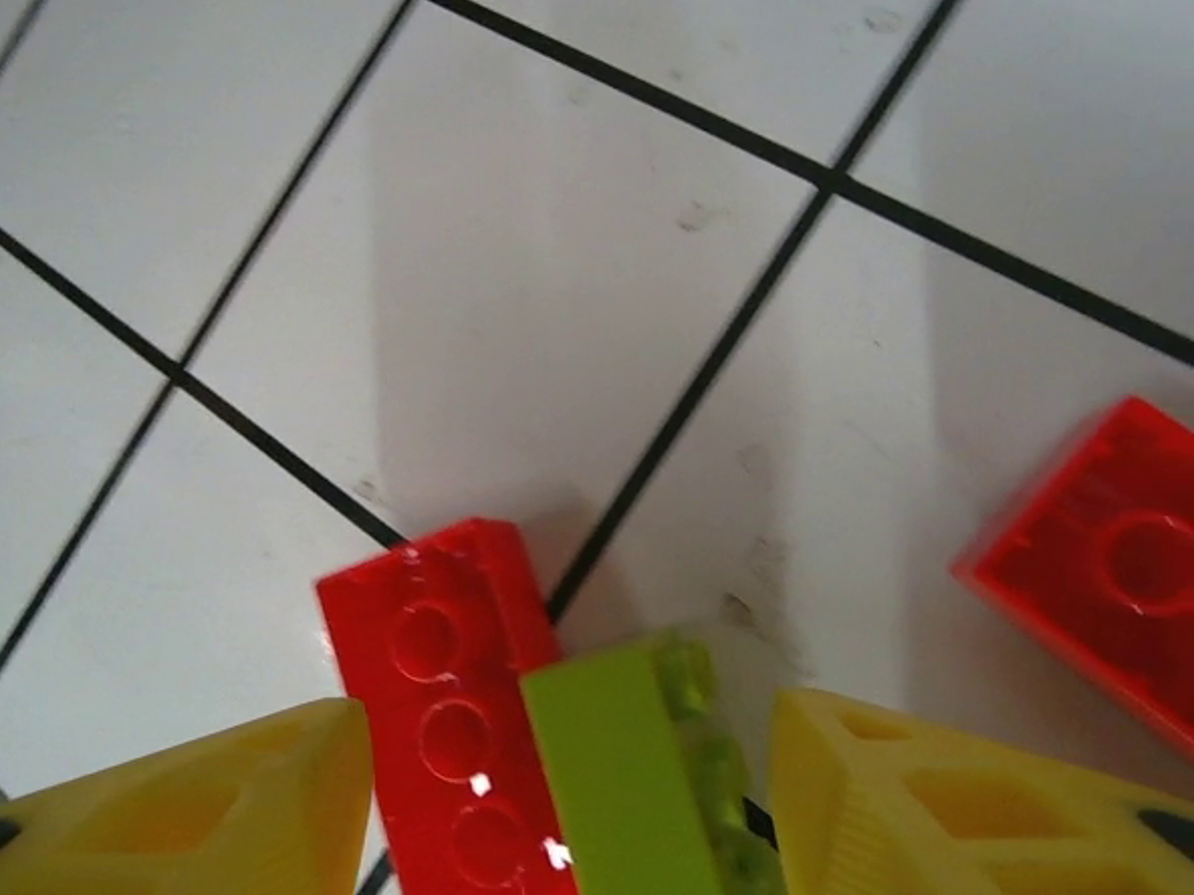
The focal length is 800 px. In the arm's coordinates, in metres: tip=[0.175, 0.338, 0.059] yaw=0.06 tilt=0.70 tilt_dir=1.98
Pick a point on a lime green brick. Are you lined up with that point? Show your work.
Lime green brick: at (644, 773)
Going straight down, the gripper lands at: (608, 711)
Offset right in the image ≈ 0.005 m
Offset up in the image ≈ -0.008 m
Image right, in the arm's axes = (cos(yaw), sin(yaw)) = (cos(0.06), sin(0.06)) = (0.998, 0.060)
Image up, in the arm's axes = (-sin(yaw), cos(yaw)) = (-0.060, 0.998)
Move = offset right × image right + offset up × image up = 0.005 × (0.998, 0.060) + (-0.008) × (-0.060, 0.998) = (0.005, -0.008) m
Goal = tip + move = (0.175, 0.338) + (0.005, -0.008) = (0.180, 0.330) m
Length of the move = √(0.005² + (-0.008)²) = 0.009 m
Lined up (within 0.02 m)? 0.009 < 0.02, so yes
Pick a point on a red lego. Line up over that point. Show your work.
Red lego: at (1094, 557)
Going straight down, the gripper lands at: (608, 711)
Offset right in the image ≈ 0.065 m
Offset up in the image ≈ 0.020 m
Image right, in the arm's axes = (cos(yaw), sin(yaw)) = (cos(0.06), sin(0.06)) = (0.998, 0.060)
Image up, in the arm's axes = (-sin(yaw), cos(yaw)) = (-0.060, 0.998)
Move = offset right × image right + offset up × image up = 0.065 × (0.998, 0.060) + 0.020 × (-0.060, 0.998) = (0.064, 0.024) m
Goal = tip + move = (0.175, 0.338) + (0.064, 0.024) = (0.239, 0.362) m
Length of the move = √(0.064² + 0.024²) = 0.068 m
Lined up already (within 0.02 m)? 0.068 ≥ 0.02, so no
